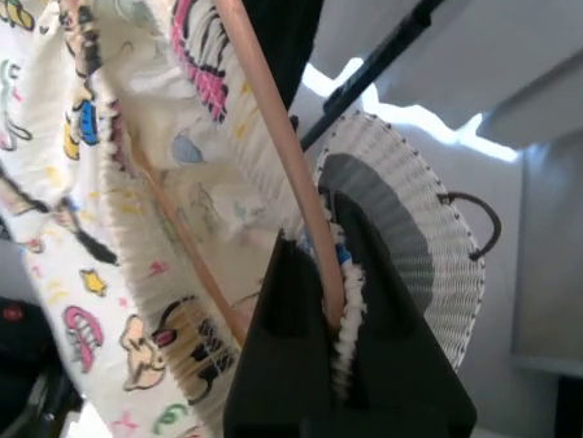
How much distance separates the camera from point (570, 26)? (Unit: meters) 0.906 m
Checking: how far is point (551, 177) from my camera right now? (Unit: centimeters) 144.7 cm
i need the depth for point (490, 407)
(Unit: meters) 1.368 m
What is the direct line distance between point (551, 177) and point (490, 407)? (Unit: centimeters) 80.0 cm
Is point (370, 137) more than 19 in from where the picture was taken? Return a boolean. true
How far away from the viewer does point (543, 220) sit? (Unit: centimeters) 143.5 cm
